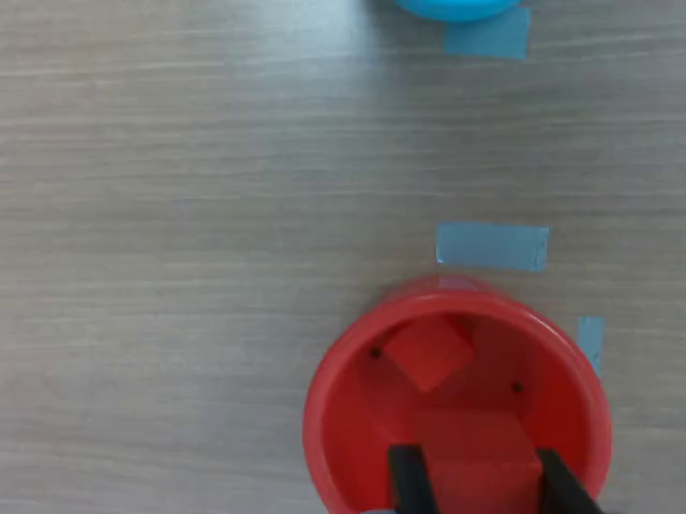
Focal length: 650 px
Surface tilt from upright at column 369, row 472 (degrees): 0
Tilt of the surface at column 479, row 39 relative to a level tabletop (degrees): 1
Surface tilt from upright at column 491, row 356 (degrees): 81
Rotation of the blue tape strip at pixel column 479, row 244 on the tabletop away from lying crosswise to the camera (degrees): 4
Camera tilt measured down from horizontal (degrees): 78
